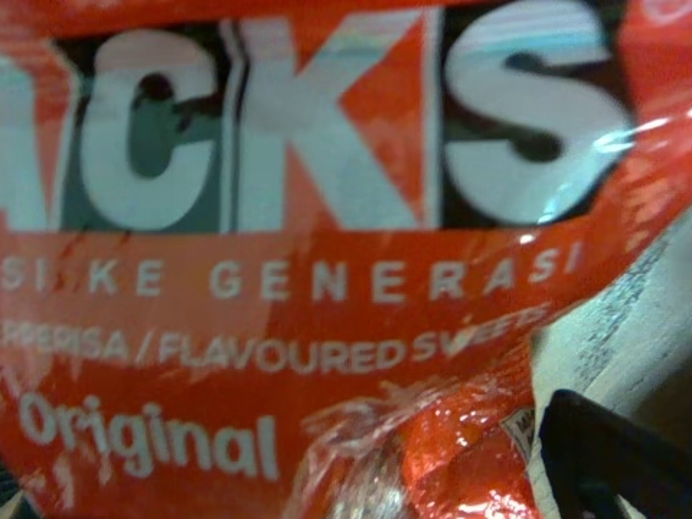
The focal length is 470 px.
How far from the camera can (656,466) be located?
67 millimetres

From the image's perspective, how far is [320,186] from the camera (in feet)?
0.132

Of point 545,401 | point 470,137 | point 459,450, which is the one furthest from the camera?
point 545,401

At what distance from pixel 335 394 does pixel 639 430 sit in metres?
0.061

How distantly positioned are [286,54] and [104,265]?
26 millimetres

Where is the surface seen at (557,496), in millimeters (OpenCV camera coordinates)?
(40, 45, 91)

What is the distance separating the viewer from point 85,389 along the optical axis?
0.045m

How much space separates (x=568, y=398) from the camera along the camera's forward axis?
9.0 cm

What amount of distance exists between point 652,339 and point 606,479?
0.034m

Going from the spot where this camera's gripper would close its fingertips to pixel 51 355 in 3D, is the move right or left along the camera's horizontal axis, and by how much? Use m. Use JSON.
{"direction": "left", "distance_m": 0.024}

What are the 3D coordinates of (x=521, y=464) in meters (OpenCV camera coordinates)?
(0.033, 0.039, 0.091)

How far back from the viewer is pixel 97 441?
0.047m

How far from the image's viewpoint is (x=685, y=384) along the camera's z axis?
0.105 meters

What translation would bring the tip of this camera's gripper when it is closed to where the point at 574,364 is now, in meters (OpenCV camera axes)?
(0.055, -0.012, 0.008)

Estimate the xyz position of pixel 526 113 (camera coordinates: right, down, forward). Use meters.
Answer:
(0.015, -0.012, 0.039)

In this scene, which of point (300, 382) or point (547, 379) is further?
point (547, 379)

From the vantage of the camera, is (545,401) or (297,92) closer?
(297,92)

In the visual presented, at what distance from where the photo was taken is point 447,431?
86 millimetres

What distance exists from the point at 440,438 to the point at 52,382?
65 millimetres

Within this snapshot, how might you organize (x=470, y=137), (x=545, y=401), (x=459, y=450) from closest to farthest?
(x=470, y=137) < (x=459, y=450) < (x=545, y=401)

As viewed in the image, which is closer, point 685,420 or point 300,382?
point 300,382

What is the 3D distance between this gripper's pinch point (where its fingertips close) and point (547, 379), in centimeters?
5.2

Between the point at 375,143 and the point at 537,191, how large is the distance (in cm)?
1.4

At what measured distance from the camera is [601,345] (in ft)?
0.325

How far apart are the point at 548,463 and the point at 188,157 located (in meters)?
0.090

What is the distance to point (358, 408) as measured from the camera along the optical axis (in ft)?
0.141
